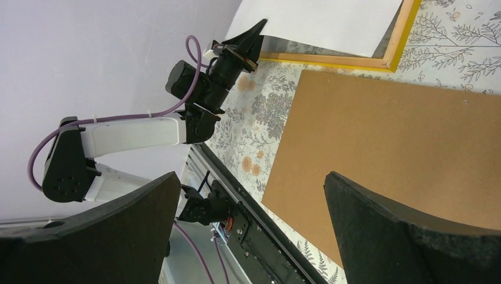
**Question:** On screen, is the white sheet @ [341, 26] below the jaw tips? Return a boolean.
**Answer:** False

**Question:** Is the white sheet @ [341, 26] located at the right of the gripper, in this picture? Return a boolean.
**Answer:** True

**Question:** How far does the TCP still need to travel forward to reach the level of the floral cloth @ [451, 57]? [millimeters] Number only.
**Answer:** 217

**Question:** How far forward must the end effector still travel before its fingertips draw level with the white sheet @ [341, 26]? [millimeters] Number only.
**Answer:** 345

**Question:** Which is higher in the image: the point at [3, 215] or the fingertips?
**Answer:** The fingertips

